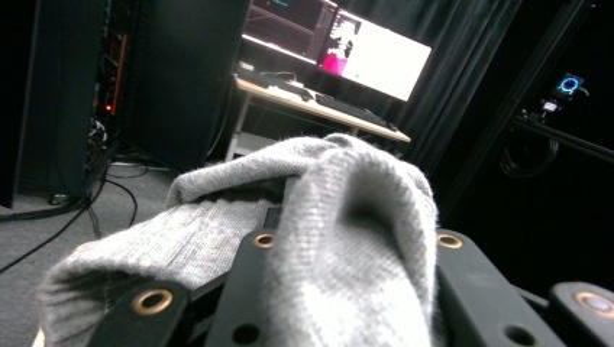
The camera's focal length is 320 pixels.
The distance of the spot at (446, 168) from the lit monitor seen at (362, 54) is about 0.79 m.
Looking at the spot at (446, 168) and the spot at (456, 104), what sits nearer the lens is the spot at (446, 168).
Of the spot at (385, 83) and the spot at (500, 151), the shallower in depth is the spot at (500, 151).
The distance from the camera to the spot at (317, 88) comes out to 1.96 m.
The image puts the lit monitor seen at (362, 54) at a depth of 1.79 m.
